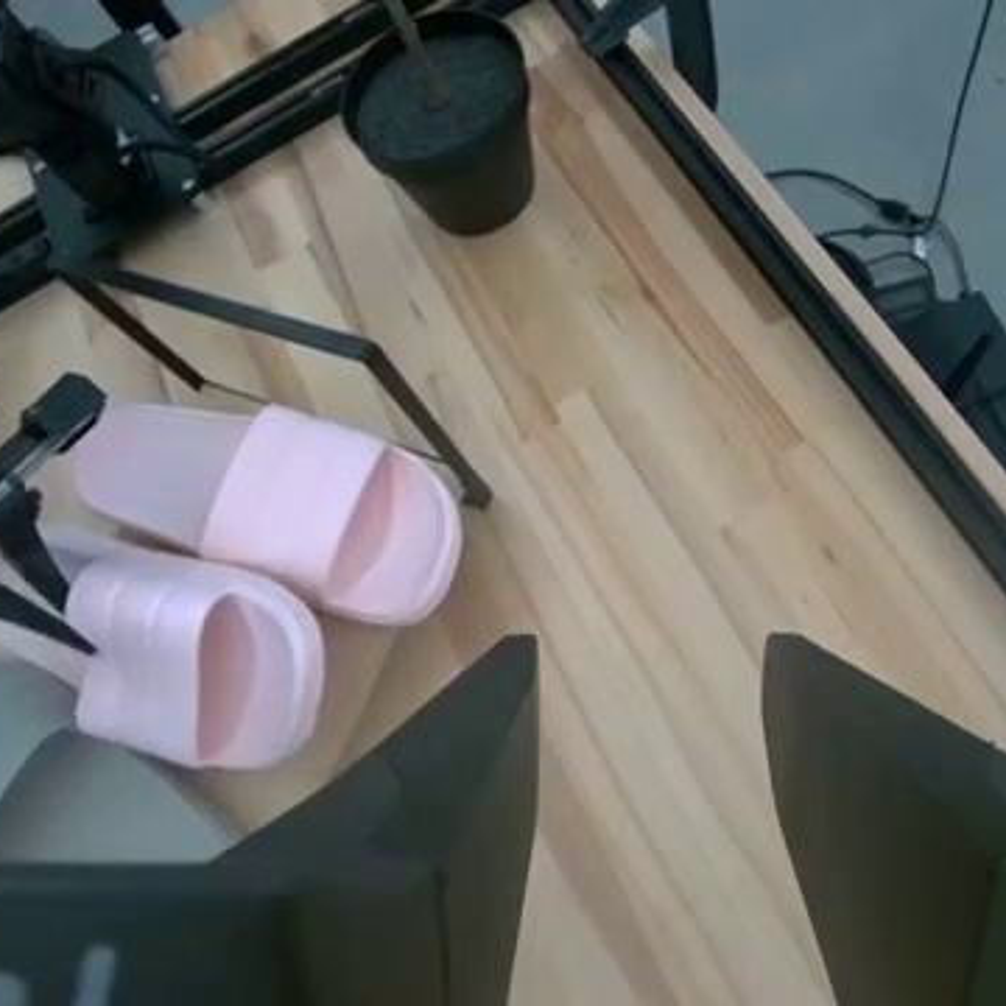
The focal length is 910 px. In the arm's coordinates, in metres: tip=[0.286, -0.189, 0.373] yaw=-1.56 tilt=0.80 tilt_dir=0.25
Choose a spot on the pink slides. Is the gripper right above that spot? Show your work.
Pink slides: pixel (283, 498)
Going straight down, the gripper lands at: (784, 847)
Gap right in the picture ≈ -0.237 m
Gap up in the picture ≈ 0.168 m
Picture right, in the arm's axes = (cos(yaw), sin(yaw)) = (cos(-1.56), sin(-1.56)) = (0.011, -1.000)
Picture up, in the arm's axes = (-sin(yaw), cos(yaw)) = (1.000, 0.011)
Move = gap right × picture right + gap up × picture up = -0.237 × (0.011, -1.000) + 0.168 × (1.000, 0.011) = (0.165, 0.239) m
Target = tip + move = (0.286, -0.189) + (0.165, 0.239) = (0.451, 0.050) m
Distance to move = √(0.165² + 0.239²) = 0.290 m
Lined up (within 0.02 m)? 0.290 ≥ 0.02, so no
